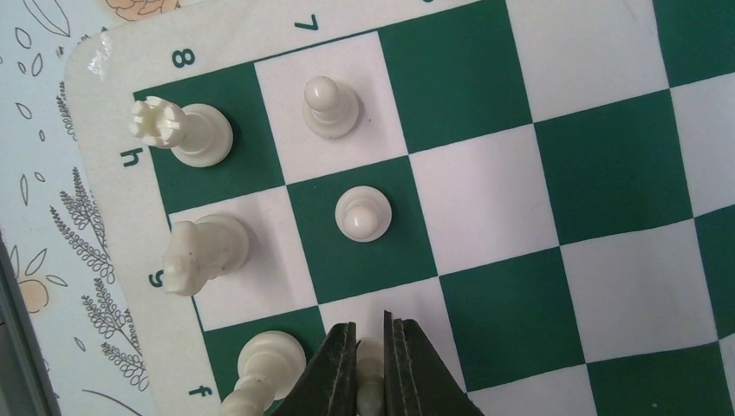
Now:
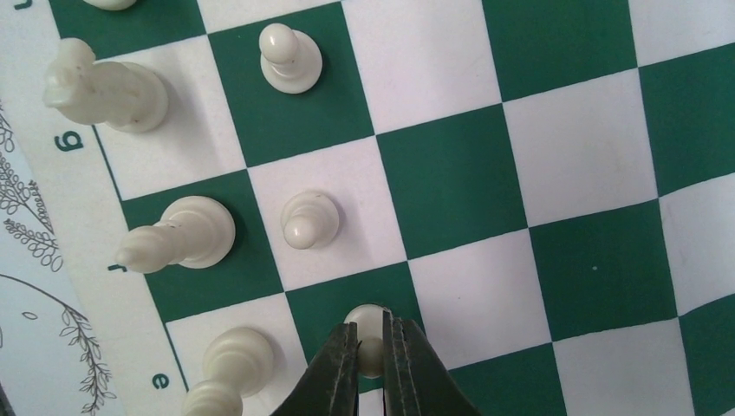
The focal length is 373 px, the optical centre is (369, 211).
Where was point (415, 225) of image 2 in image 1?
[475, 361]
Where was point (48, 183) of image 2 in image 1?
[141, 313]
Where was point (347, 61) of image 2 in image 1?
[414, 210]
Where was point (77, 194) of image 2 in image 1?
[165, 324]
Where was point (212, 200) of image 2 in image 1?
[287, 336]
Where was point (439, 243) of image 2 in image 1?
[498, 378]
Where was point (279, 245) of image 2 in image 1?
hidden
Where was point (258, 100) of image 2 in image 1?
[331, 244]
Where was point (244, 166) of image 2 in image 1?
[316, 303]
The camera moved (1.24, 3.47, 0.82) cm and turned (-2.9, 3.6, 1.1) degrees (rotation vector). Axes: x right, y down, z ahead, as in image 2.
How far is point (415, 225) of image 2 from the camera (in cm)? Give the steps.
Match in image 1: (475, 361)
Lens distortion: small
Corrected for the turn = (475, 361) rotated by (2.9, -3.6, -1.1) degrees = (451, 336)
Parallax in y = 336 - 225 = 111 px
Pixels from centre = 336 - 211 = 125 px
Depth = (focal length * move down - pixels from centre * move ahead) / parallax = (373 * 3.47 - 125 * 0.82) / 111 = (1294.31 - 102.5) / 111 = 1191.81 / 111 = 10.7 cm
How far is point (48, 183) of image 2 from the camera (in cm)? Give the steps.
Match in image 1: (141, 313)
Lens distortion: small
Corrected for the turn = (141, 313) rotated by (2.9, -3.6, -1.1) degrees = (113, 301)
Parallax in y = 301 - 183 = 118 px
Pixels from centre = 301 - 211 = 90 px
Depth = (focal length * move down - pixels from centre * move ahead) / parallax = (373 * 3.47 - 90 * 0.82) / 118 = (1294.31 - 73.8) / 118 = 1220.51 / 118 = 10.3 cm
